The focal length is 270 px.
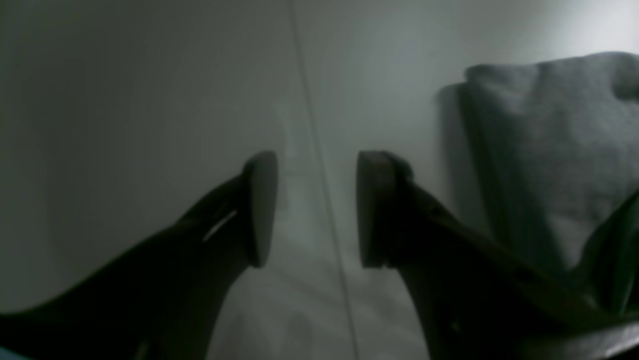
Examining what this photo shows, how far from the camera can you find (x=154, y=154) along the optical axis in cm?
21.4

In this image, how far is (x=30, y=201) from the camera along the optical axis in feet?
0.69

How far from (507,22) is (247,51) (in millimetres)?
221

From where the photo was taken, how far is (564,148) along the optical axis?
184 mm

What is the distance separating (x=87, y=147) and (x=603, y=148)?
1.277ft

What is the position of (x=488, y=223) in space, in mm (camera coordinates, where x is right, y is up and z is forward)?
(114, -29, 189)

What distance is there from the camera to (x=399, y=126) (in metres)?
0.21

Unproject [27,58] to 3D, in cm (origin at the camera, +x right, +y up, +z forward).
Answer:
(-27.2, 11.3, 24.1)

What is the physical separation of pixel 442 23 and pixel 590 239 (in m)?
0.20

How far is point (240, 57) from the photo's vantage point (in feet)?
0.76

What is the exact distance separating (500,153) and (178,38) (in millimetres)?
278

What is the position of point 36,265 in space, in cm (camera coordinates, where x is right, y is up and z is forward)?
(-21.7, -6.2, 19.9)

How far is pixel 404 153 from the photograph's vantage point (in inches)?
8.03

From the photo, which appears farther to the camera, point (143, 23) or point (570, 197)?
point (143, 23)

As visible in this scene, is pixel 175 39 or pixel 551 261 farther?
pixel 175 39

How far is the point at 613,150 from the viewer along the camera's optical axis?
0.18 m

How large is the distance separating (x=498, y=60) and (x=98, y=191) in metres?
0.33

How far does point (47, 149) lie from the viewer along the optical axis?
0.719ft

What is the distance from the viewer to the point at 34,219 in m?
0.21

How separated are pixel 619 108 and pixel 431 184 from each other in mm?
155
